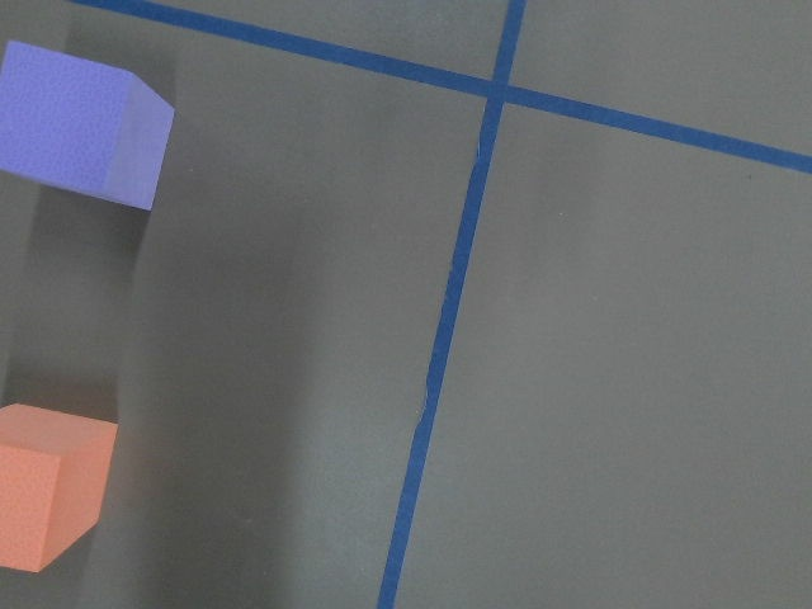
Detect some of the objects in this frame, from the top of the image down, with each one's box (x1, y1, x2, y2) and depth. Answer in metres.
purple cube: [0, 42, 174, 209], 0.280 m
orange cube: [0, 405, 117, 572], 0.284 m

